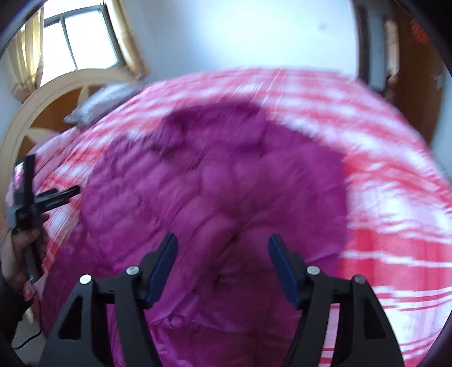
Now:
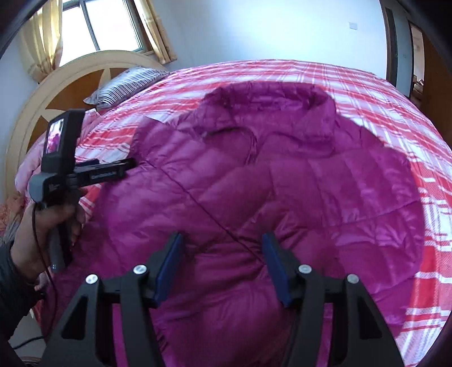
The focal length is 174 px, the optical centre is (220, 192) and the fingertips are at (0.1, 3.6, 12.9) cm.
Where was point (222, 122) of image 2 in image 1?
[174, 139]
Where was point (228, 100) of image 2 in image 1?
[182, 119]
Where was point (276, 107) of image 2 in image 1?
[221, 121]
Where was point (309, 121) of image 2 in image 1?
[242, 131]
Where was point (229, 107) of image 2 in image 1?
[183, 125]
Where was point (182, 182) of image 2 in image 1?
[139, 191]
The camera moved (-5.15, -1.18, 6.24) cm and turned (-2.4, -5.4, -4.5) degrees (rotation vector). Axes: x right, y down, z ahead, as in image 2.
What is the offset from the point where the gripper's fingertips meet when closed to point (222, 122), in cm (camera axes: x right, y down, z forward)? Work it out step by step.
Same point in image 1: (174, 139)
Lens distortion: too large to triangulate
Depth by eye ≈ 24.8 cm
Right of the camera ≈ 0.2 cm
Down from the camera ≈ -10.6 cm
Offset = (right, down, depth) - fingertips = (0.2, -10.6, 24.8) - (0.1, 3.6, 12.9) = (0.1, -14.2, 11.9) cm
Would closing now pinch that exact spot? no
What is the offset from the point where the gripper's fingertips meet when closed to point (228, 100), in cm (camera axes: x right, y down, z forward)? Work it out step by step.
Same point in image 1: (182, 119)
Lens distortion: too large to triangulate
Depth by eye ≈ 29.5 cm
Right of the camera ≈ 1.4 cm
Down from the camera ≈ -17.3 cm
Offset = (right, down, depth) - fingertips = (1.4, -17.3, 29.5) - (0.1, 3.6, 12.9) = (1.3, -20.9, 16.6) cm
Would closing now pinch that exact spot? no
